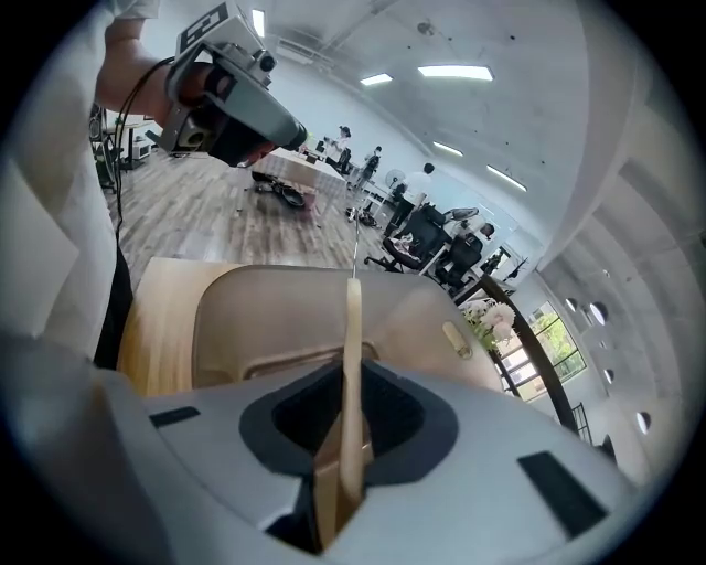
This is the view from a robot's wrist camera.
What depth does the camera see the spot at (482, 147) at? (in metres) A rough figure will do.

Its depth is about 3.1 m.

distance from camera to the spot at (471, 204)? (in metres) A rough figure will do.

Roughly 3.9 m.

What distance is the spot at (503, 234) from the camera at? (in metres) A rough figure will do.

3.4 m or so.

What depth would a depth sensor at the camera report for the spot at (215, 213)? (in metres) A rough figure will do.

1.5 m or so.

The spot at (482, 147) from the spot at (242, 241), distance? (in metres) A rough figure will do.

5.8 m

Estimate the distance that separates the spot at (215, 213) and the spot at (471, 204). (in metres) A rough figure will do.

approx 5.7 m

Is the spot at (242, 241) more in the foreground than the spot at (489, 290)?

Nope.

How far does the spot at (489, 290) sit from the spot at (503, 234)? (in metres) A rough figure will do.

Roughly 4.3 m.

